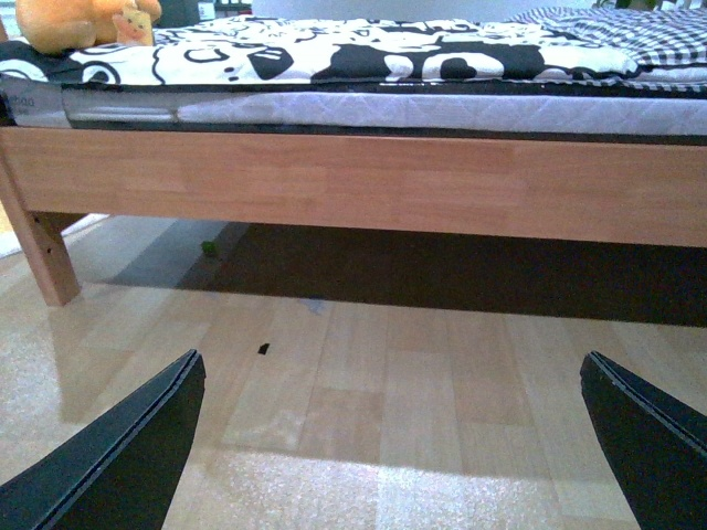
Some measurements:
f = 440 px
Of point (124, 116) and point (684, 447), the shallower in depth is point (684, 447).
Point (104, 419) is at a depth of 7.7 centimetres.
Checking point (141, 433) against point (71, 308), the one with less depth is point (141, 433).
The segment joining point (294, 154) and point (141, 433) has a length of 73.8 centimetres.
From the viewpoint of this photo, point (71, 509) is 6.1 centimetres away.
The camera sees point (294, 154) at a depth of 77.3 centimetres.
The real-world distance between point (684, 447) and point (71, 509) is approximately 9.6 centimetres.
